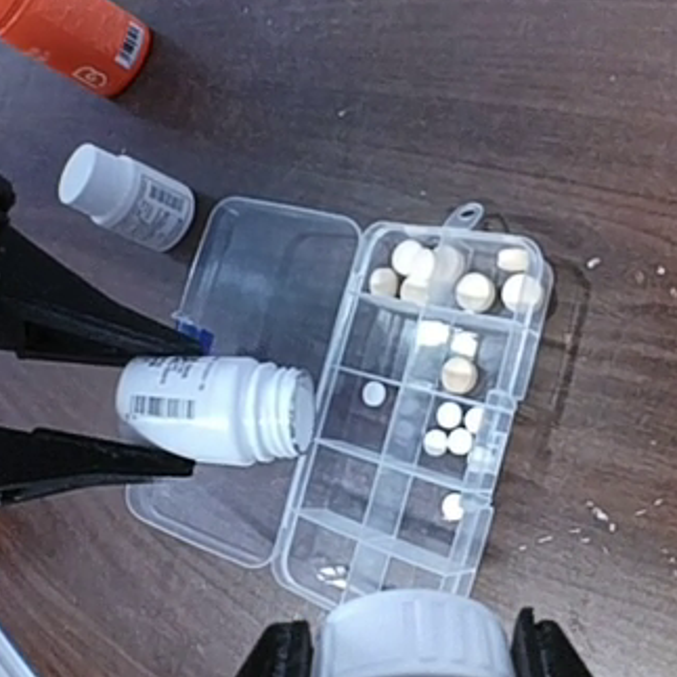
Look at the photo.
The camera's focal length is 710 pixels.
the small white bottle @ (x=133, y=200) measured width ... 3.3 cm
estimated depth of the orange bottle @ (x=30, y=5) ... 33.2 cm
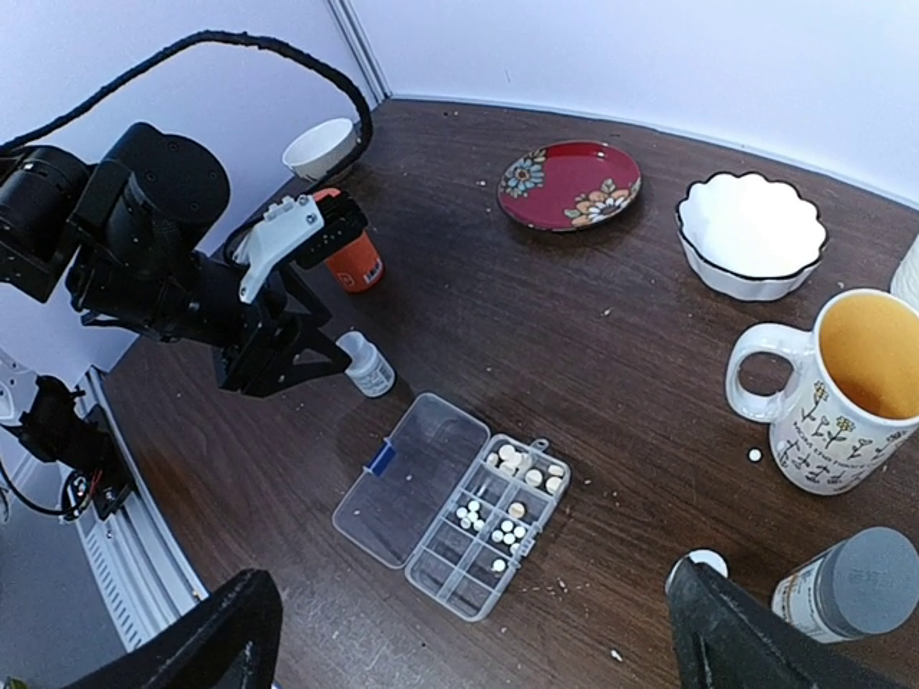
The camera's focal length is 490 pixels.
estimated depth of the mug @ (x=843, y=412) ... 19.4 cm
